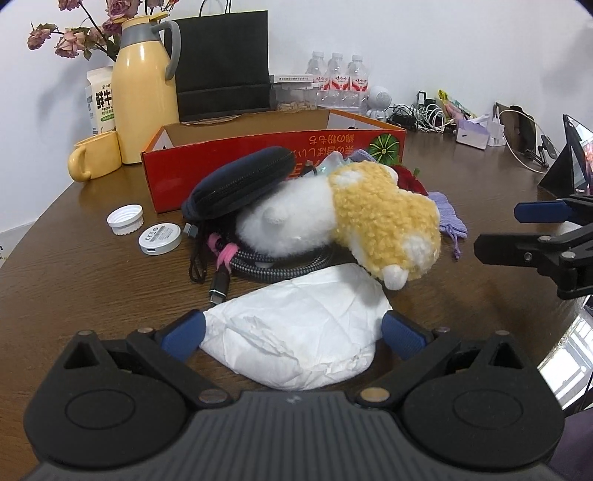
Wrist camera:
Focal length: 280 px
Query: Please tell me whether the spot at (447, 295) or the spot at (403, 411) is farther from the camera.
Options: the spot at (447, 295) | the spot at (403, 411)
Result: the spot at (447, 295)
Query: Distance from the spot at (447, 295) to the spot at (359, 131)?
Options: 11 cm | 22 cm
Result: 22 cm
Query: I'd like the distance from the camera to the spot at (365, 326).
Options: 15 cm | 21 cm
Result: 15 cm
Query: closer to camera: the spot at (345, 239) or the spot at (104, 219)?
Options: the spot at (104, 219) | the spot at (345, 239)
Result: the spot at (345, 239)
